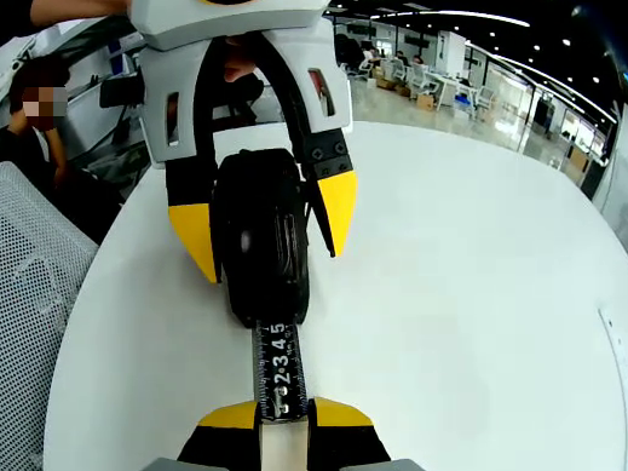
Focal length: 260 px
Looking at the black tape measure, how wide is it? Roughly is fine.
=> 0.02 m
